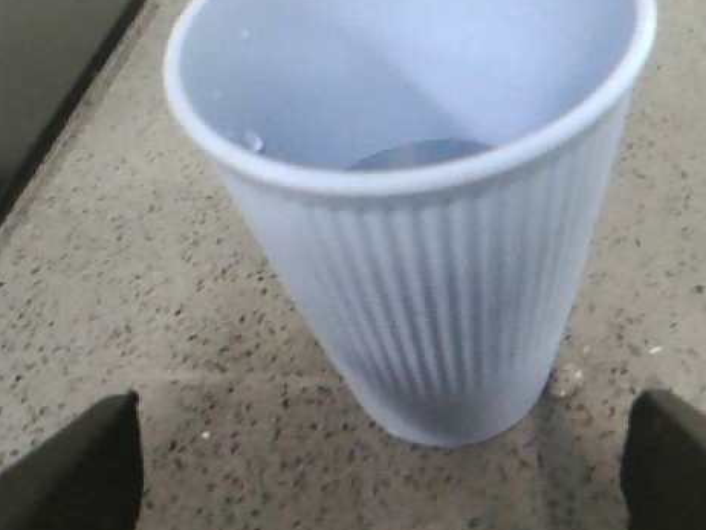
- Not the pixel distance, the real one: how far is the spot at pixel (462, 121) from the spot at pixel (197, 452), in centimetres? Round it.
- About 11 cm.
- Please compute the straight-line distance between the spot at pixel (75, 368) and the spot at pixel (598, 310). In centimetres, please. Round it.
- About 15 cm.
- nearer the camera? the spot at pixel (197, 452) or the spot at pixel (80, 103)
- The spot at pixel (197, 452).
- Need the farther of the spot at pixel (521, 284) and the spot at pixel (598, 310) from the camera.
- The spot at pixel (598, 310).
